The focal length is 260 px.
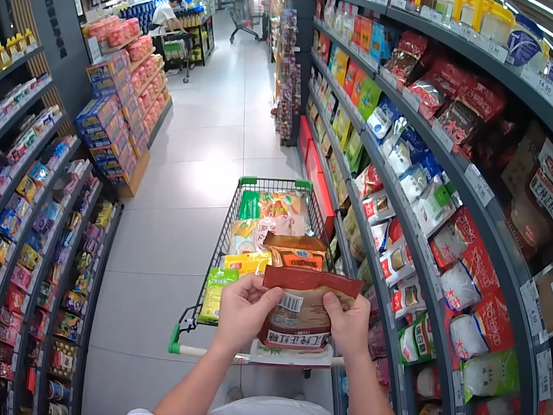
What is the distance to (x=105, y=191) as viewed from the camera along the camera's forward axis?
175.8cm

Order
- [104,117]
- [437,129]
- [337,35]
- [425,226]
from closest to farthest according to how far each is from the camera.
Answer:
1. [437,129]
2. [425,226]
3. [337,35]
4. [104,117]

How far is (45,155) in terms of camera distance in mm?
1077

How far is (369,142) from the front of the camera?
1.013 metres

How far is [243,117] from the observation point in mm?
3009

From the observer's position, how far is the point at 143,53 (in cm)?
212.8

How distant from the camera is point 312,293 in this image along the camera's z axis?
36.6 centimetres

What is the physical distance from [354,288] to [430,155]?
59.7 centimetres

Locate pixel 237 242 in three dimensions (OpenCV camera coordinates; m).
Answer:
(-0.153, 0.136, 1.000)

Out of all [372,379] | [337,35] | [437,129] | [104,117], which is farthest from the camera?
[104,117]

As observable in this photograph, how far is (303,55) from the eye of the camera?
1876 mm

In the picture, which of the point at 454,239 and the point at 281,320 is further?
the point at 454,239

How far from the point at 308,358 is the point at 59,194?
5.609 feet

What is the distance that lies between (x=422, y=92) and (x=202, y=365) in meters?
0.870

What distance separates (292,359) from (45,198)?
151.5 centimetres

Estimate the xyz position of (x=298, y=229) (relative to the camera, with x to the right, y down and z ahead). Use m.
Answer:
(0.090, 0.089, 1.055)

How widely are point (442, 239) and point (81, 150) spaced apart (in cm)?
220.0

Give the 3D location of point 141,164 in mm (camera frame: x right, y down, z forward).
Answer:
(-1279, -421, 2216)

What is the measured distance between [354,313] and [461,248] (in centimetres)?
45.9

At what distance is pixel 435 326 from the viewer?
0.551 metres

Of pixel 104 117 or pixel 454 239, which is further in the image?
pixel 104 117

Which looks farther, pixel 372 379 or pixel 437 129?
pixel 437 129

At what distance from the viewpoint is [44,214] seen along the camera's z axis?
1028 millimetres
